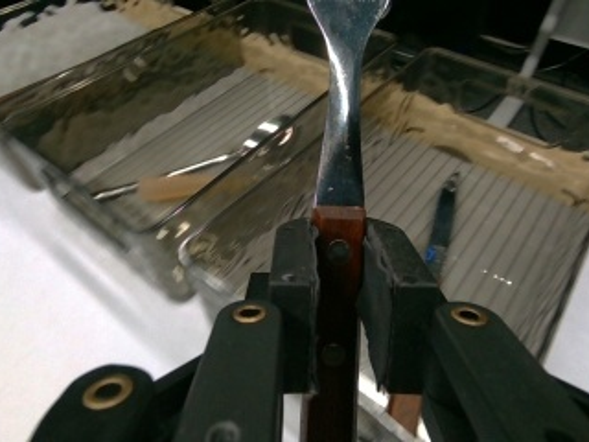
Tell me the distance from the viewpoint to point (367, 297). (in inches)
3.2 inches or so.
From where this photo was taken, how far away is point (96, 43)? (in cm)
Close to 45.7 centimeters.
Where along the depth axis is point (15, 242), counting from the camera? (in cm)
Point (15, 242) sits about 29.4 centimeters away.
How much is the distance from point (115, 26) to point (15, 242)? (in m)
I'd say 0.298 meters.
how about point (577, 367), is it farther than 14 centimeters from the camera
Yes
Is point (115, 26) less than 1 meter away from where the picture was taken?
Yes
